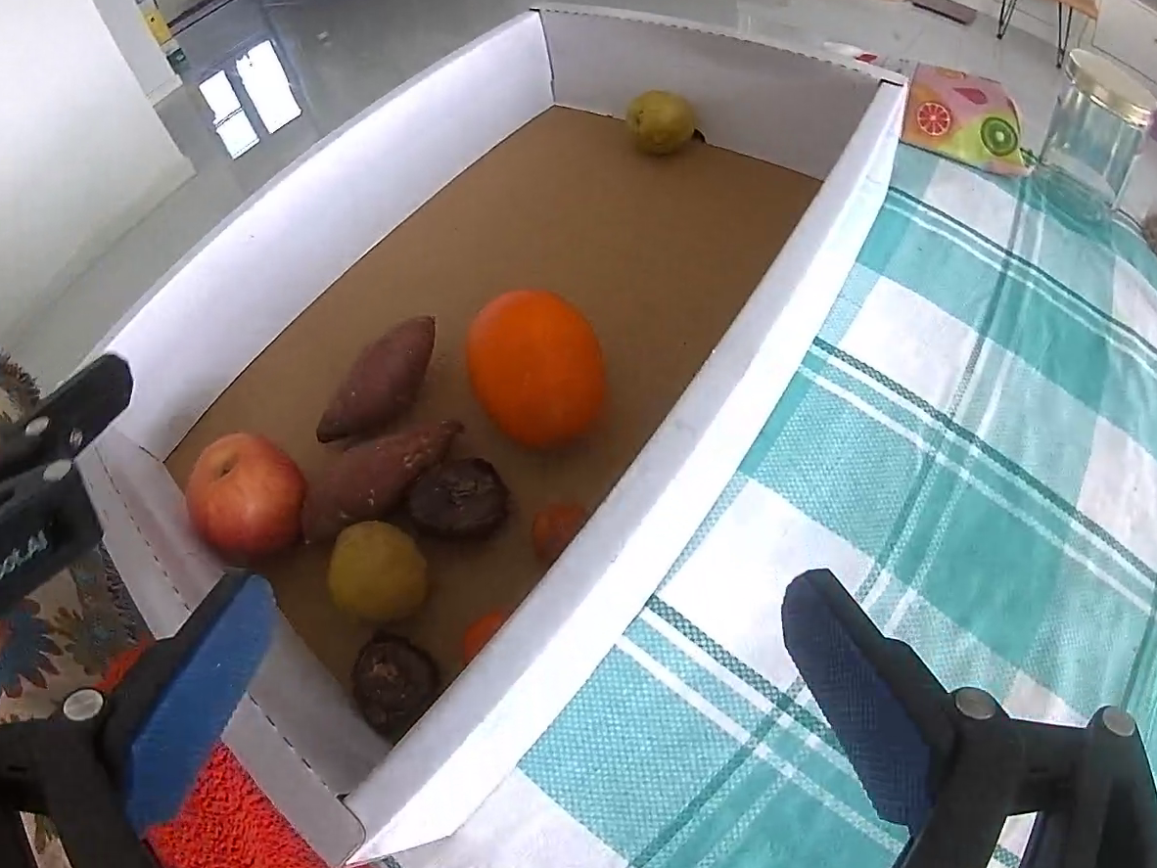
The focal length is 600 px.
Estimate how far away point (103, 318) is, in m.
1.409
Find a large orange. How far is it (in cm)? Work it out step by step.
Pixel: (534, 356)
Edge pixels: (500, 295), (573, 440)
Size in pixels = √((573 − 500)² + (440 − 295)²) = 162 px
Physical size ≈ 8.0 cm
Distance = focal length × physical size ÷ size in pixels = 600 × 8.0 ÷ 162 = 29.6 cm
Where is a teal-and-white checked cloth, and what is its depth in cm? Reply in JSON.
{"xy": [1030, 439], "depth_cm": 25.0}
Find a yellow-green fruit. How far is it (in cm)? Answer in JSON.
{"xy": [377, 576], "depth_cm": 24.8}
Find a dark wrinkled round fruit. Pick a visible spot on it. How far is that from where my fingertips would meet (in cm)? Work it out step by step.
Where the fingertips would meet: pixel (529, 566), depth ≈ 12.9 cm
Dark wrinkled round fruit: pixel (464, 497), depth ≈ 27.4 cm
Forward = object depth − fingertip depth = 27.4 − 12.9 = 14.5 cm
Right of the fingertips ≈ -2.9 cm
Down from the fingertips ≈ 0.8 cm
Total distance = √(forward² + right² + down²) = √(14.5² + (-2.9)² + 0.8²) = 14.8 cm
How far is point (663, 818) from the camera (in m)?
0.203
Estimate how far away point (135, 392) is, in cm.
32.3
